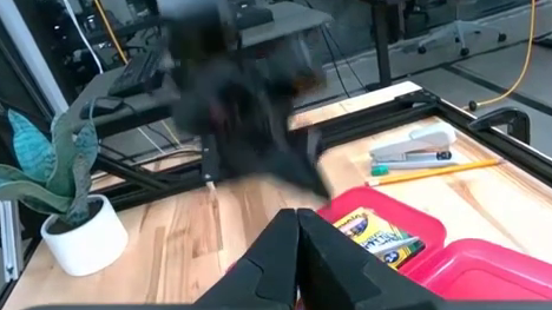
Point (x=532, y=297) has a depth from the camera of 14 inches.
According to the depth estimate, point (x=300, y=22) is 40 inches from the camera.
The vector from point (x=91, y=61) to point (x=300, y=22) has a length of 118 inches.
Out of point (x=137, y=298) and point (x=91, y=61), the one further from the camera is point (x=91, y=61).
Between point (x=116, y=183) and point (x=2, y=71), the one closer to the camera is point (x=116, y=183).
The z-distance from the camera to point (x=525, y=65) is 113 inches.
